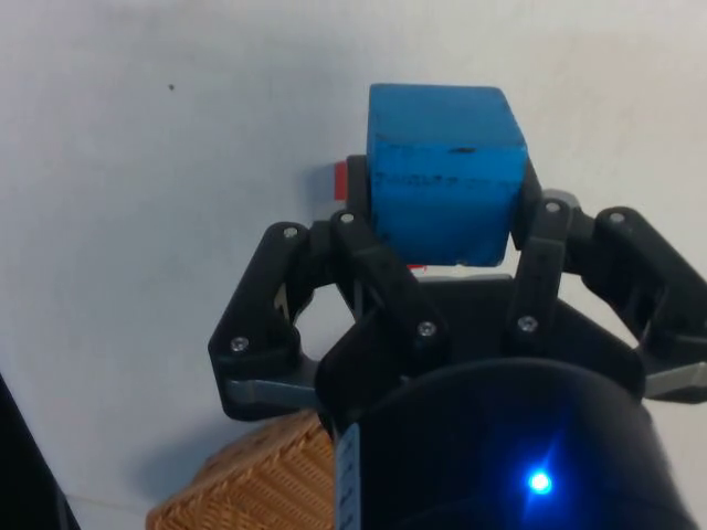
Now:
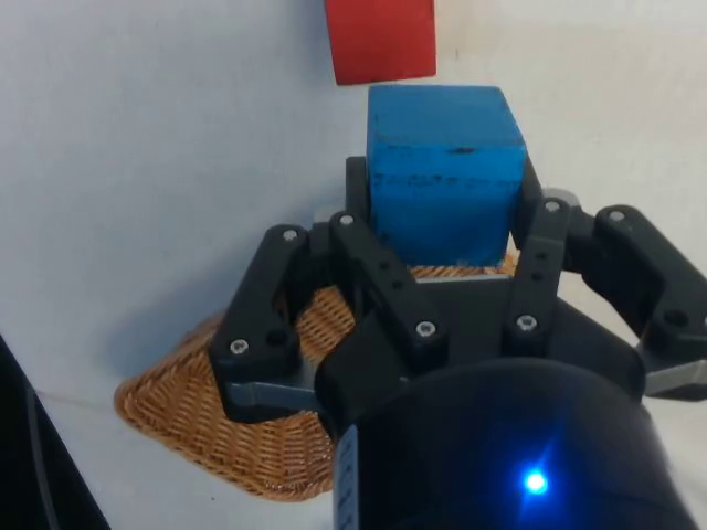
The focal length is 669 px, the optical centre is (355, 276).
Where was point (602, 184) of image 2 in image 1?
hidden
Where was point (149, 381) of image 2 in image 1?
[178, 507]
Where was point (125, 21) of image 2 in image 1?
[173, 215]
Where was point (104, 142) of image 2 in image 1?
[149, 303]
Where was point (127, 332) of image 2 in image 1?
[157, 456]
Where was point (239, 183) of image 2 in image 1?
hidden
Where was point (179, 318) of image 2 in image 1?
[204, 443]
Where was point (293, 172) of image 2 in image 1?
[308, 325]
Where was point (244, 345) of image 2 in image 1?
moved
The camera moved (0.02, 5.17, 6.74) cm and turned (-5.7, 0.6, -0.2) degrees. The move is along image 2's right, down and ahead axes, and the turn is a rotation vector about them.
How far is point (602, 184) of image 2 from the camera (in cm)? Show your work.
In image 1: hidden, so can't triangulate
Depth ≈ 42.5 cm
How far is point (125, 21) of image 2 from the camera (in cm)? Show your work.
In image 1: (173, 215)
Lens distortion: small
Corrected for the turn = (173, 215) rotated by (5.7, -0.6, 0.2) degrees = (163, 146)
Disparity in y = 146 - 21 = 125 px
Pixels from centre = 146 - 276 = -130 px
Depth = (focal length * move down - pixels from centre * move ahead) / disparity = (669 * 5.17 - (-130) * 6.74) / 125 = (3458.73 - (-876.2)) / 125 = 4334.93 / 125 = 34.7 cm
